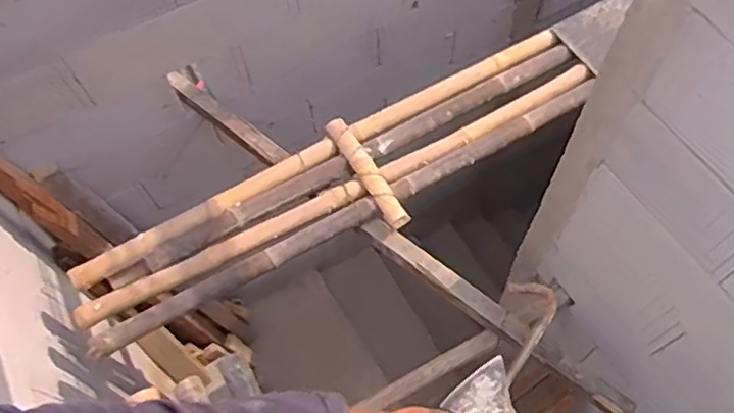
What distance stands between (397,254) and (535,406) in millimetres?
795

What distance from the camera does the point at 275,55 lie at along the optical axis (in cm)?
203.4

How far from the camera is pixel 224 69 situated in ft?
6.468

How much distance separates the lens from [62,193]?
193.4 centimetres

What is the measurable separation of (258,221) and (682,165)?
1048mm

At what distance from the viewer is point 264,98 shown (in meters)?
2.174

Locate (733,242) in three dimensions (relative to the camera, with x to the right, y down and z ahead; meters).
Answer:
(0.576, 0.056, 0.980)

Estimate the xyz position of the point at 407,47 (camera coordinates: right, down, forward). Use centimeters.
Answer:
(15.1, -57.7, 231.4)

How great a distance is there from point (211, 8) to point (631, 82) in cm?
115.0

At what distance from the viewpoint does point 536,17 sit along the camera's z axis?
2.554 meters

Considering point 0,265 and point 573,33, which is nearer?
point 0,265

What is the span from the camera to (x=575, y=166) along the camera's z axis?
126.8 centimetres

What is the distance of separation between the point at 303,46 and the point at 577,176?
109.1 centimetres

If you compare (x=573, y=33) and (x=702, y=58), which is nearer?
(x=702, y=58)

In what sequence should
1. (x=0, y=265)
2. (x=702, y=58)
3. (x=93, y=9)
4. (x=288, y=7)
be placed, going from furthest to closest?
1. (x=288, y=7)
2. (x=0, y=265)
3. (x=93, y=9)
4. (x=702, y=58)

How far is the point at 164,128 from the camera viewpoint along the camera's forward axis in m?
2.043

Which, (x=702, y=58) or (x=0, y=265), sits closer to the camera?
(x=702, y=58)

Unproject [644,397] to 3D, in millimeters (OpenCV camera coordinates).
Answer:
(693, 474, 1579)

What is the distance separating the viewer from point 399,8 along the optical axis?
6.988 ft

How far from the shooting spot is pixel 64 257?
2.051 meters

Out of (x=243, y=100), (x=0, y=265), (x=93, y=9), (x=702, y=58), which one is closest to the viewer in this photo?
(x=702, y=58)

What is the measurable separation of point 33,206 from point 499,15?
171.9cm

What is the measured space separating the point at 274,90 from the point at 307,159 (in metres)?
0.508
